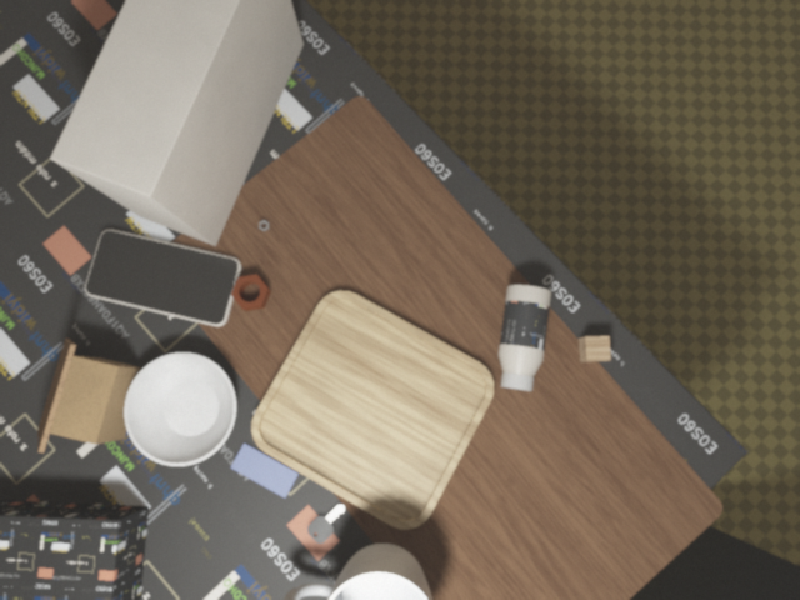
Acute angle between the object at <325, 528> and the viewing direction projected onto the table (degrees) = 47
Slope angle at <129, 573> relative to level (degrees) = 90
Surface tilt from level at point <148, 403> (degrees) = 51
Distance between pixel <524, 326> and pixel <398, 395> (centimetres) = 14.0
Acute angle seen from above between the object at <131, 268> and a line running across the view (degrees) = 13
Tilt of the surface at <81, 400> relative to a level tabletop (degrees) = 0
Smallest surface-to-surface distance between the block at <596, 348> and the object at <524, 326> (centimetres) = 3.8
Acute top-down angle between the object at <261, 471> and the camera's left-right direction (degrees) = 28
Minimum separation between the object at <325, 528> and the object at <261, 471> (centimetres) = 3.4
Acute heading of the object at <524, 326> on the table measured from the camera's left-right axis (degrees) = 81
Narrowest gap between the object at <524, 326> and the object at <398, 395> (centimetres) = 0.8
